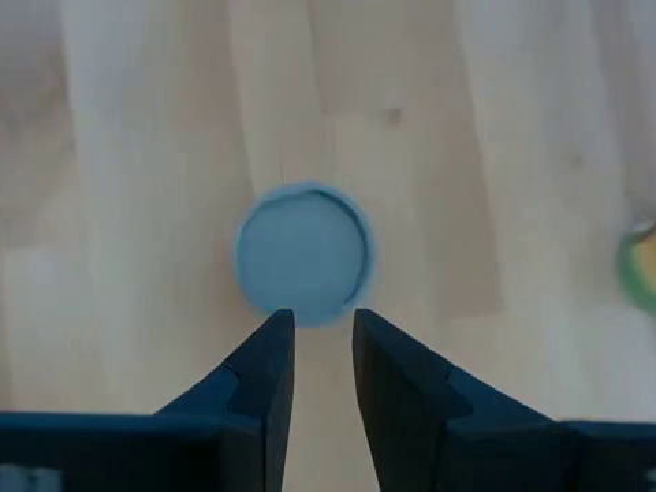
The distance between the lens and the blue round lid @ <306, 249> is 7.9 inches.
